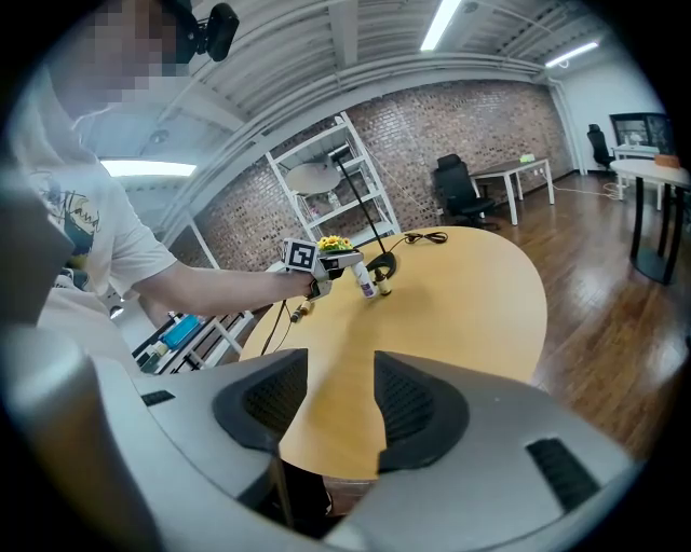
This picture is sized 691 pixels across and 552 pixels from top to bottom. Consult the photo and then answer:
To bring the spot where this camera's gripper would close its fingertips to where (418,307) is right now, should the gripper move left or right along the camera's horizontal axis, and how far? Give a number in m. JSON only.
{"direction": "right", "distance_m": 0.177}

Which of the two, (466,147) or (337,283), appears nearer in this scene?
(337,283)

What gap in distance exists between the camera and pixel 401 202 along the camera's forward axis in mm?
2282

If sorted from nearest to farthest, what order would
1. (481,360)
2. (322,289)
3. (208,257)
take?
(481,360)
(322,289)
(208,257)

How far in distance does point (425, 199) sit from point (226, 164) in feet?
10.867

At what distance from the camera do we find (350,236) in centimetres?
239.2

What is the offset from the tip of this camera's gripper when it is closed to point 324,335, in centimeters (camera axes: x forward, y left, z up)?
(30.0, 3.8, -12.3)

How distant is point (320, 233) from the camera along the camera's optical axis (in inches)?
97.57

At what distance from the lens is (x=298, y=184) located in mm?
441

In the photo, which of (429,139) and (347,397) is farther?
(429,139)

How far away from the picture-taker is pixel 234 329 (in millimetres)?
2783

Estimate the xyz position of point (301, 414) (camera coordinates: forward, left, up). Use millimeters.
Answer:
(223, 70, -254)

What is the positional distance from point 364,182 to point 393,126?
0.990 m

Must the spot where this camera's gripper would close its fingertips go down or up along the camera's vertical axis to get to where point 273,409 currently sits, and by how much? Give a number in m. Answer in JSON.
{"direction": "down", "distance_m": 0.029}

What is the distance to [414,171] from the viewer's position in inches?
82.53

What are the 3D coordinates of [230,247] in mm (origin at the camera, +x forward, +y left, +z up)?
(2711, 2101, 409)

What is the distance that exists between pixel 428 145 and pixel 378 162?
838mm

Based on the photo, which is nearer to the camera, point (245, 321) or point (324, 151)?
point (324, 151)

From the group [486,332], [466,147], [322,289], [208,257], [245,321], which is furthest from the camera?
[245,321]

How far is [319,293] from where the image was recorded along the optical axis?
396 mm

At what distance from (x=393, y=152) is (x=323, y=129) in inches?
42.84

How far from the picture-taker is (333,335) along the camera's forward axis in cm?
39.1

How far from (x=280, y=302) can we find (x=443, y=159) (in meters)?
2.572

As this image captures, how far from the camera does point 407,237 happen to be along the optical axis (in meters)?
0.688

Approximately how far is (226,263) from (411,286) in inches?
137.00

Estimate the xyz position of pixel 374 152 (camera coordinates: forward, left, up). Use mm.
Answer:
(2046, -472, 1701)

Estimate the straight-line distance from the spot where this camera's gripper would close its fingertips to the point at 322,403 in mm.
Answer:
220
